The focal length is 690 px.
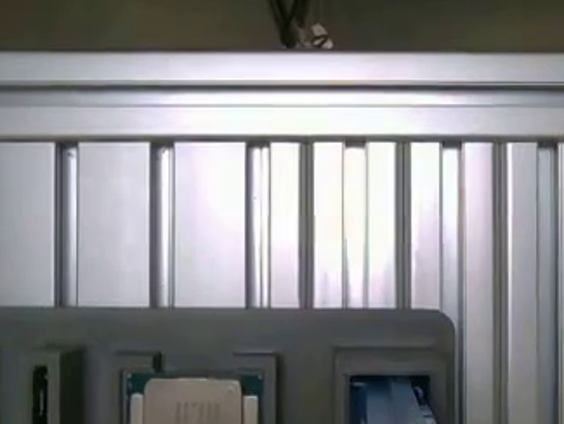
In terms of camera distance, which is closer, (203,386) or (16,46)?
(203,386)

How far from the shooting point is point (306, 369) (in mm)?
269

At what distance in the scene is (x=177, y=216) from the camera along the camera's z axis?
288 mm

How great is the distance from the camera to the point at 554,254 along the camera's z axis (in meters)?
0.274

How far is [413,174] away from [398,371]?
8.5 centimetres

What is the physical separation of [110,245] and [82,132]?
4.8 cm

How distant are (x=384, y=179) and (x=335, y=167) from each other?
2.1 centimetres

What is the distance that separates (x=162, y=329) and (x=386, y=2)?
948mm

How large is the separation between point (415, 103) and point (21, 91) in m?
0.163

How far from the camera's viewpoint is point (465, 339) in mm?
273

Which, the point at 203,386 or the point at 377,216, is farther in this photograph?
the point at 377,216

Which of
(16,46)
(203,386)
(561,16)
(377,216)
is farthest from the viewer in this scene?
(16,46)

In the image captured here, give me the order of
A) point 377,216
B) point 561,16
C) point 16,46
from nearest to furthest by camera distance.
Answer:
point 377,216 → point 561,16 → point 16,46

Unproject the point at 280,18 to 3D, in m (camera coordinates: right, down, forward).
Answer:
(0.000, -0.164, 0.593)

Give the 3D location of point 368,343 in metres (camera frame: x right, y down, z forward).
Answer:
(0.035, 0.052, 0.267)

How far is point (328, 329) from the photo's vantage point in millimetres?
270

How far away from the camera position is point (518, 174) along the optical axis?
0.277 m

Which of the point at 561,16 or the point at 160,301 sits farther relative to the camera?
the point at 561,16

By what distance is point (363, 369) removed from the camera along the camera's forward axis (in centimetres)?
23.9

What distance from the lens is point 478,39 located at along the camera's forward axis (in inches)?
43.13

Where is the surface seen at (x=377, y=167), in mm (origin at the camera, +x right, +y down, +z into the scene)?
(40, -18, 282)

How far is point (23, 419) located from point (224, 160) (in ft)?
0.407

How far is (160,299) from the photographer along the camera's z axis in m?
0.287
